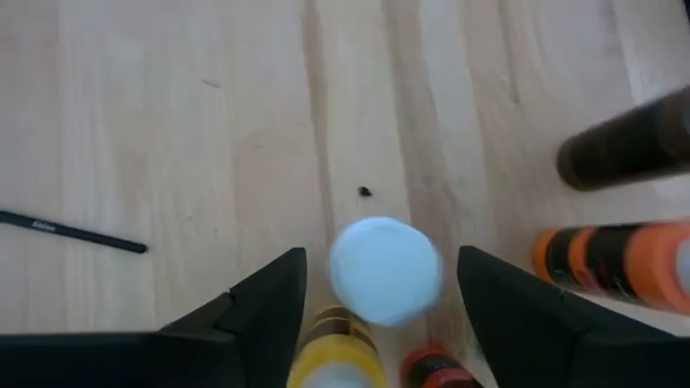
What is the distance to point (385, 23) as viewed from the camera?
201mm

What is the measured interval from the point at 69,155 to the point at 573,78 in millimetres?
286

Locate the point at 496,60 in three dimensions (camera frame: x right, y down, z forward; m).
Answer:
(0.086, -0.079, 0.201)

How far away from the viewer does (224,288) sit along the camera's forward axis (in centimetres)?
18.2

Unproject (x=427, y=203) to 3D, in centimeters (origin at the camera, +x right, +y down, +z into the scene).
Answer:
(4.3, 0.3, 19.0)

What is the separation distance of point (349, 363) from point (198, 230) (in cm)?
11.7

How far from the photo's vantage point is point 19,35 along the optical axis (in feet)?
0.634

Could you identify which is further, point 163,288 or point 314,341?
point 163,288

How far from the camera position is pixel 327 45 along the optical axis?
7.82 inches

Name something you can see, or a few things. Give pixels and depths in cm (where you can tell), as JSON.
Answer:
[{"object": "white-capped bottle", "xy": [385, 268]}, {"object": "orange bottle", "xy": [615, 259], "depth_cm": 13.1}, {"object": "red-banded bottle", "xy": [438, 370], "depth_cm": 15.4}, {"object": "yellow bottle", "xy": [335, 345], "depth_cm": 11.3}]

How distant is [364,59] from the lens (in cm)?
19.8

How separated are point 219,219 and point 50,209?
0.090m

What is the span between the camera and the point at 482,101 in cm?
19.8

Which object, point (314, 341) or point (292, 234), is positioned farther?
point (292, 234)

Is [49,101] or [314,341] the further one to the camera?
[49,101]

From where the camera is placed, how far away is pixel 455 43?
201 mm

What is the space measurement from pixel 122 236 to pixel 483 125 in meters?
0.205

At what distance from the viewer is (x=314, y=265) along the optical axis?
184 mm
